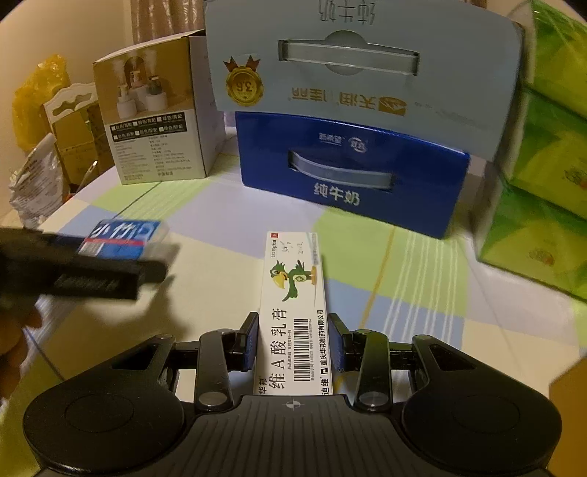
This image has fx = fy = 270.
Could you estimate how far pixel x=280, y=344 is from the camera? 12.9 cm, roughly.
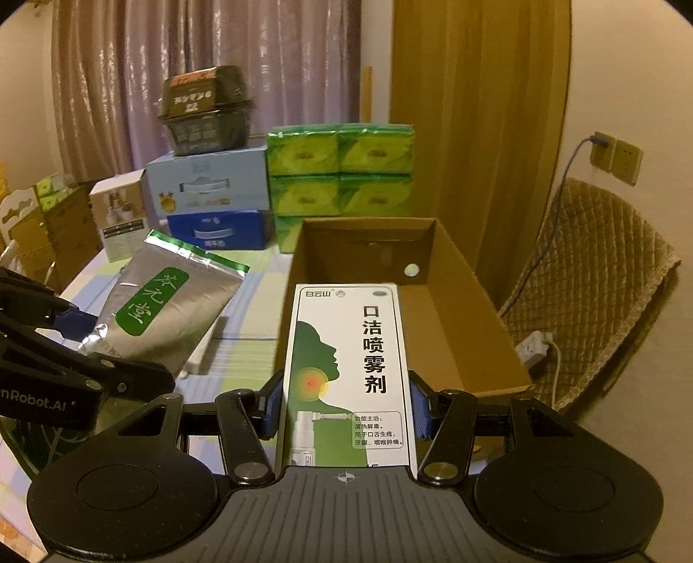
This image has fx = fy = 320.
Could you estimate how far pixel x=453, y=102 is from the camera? 65.8 cm, roughly.
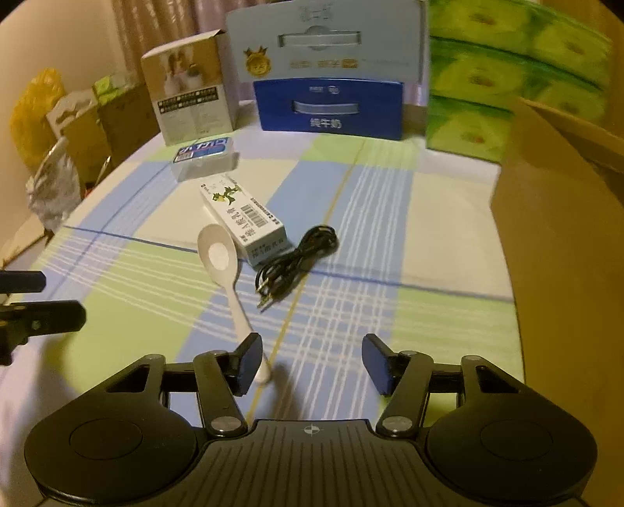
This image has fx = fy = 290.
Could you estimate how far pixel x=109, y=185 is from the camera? 40.0 cm, roughly.
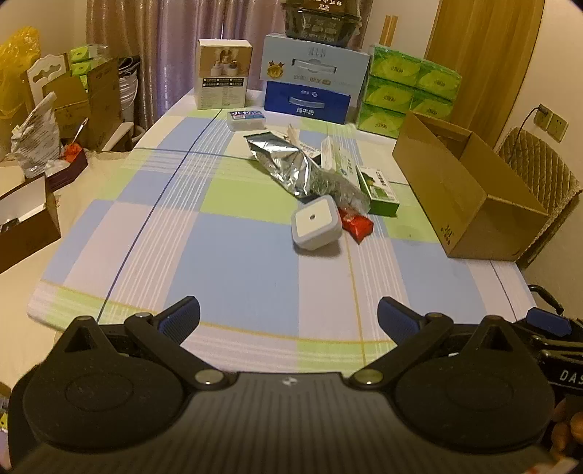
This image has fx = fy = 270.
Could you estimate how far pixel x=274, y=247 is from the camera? 36.3 cm, roughly.
